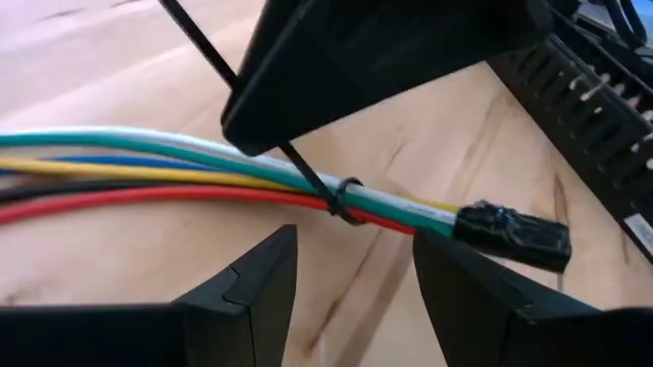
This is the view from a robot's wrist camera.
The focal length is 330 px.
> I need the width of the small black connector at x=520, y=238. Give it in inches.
0.6 inches
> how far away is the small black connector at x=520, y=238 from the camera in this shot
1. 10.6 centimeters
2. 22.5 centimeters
1. 10.6 centimeters
